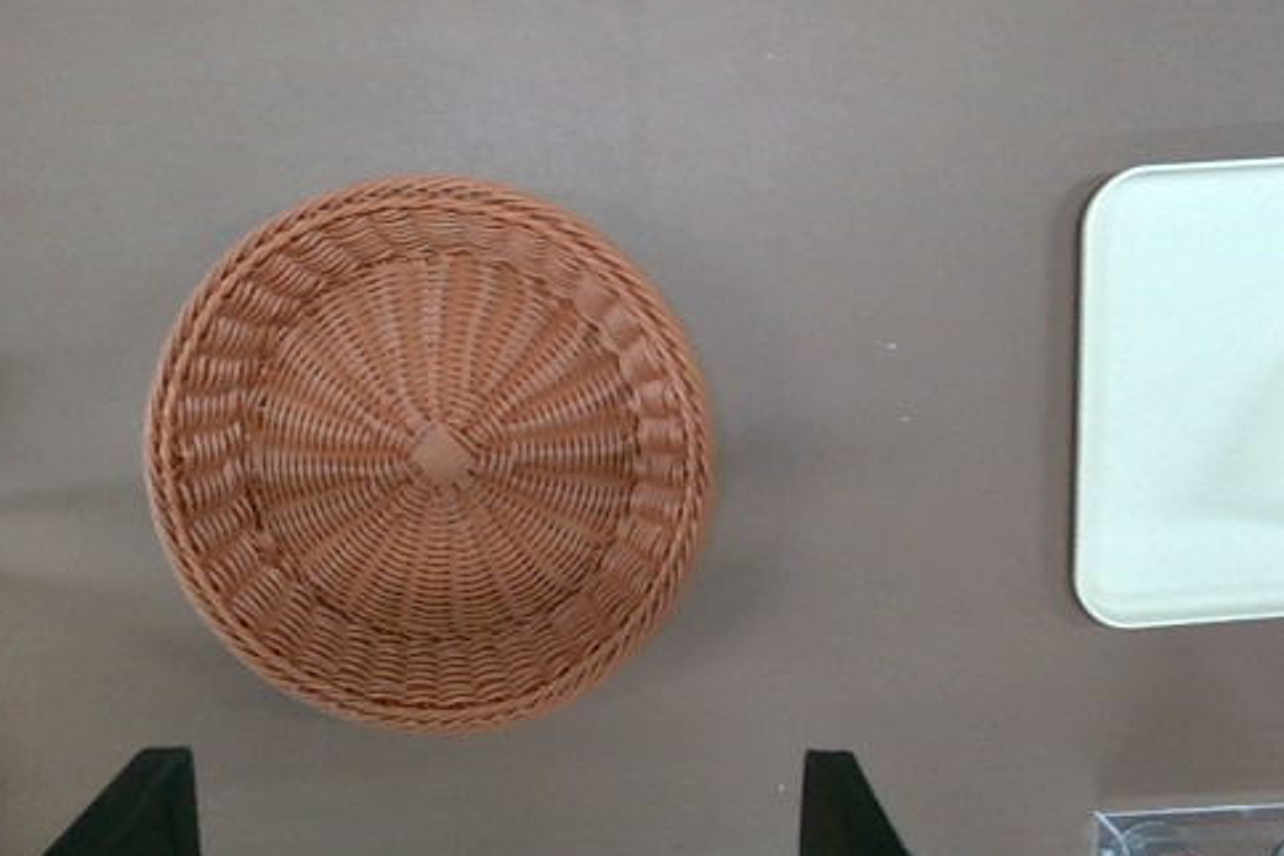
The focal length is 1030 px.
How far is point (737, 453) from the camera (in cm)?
59.1
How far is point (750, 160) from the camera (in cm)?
56.1
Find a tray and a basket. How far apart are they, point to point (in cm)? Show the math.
Tray: pixel (1224, 264), depth ≈ 57.2 cm
Basket: pixel (431, 447), depth ≈ 57.3 cm
Difference across the image ≈ 45.4 cm
Depth difference = 57.3 - 57.2 = 0.1 cm
Total distance = √(difference across the image² + depth difference²) = √(45.4² + 0.1²) = 45.4 cm
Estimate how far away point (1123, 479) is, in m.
0.594
